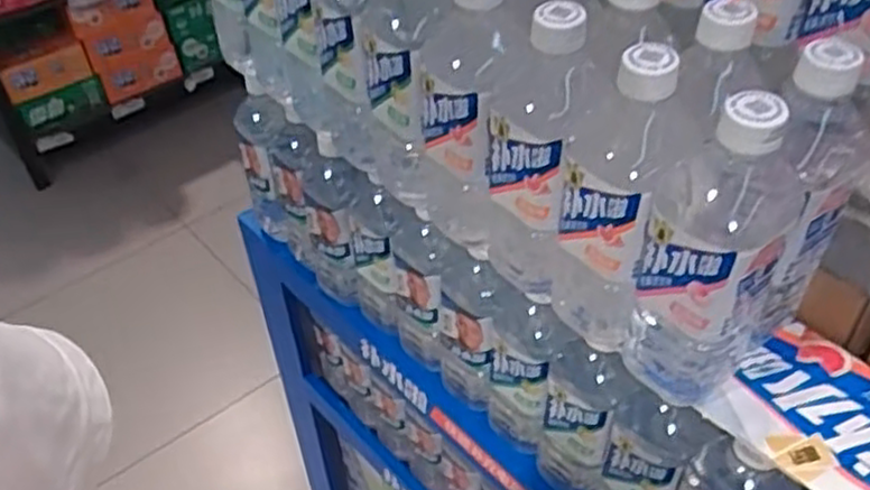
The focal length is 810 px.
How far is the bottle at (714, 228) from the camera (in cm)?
46.3
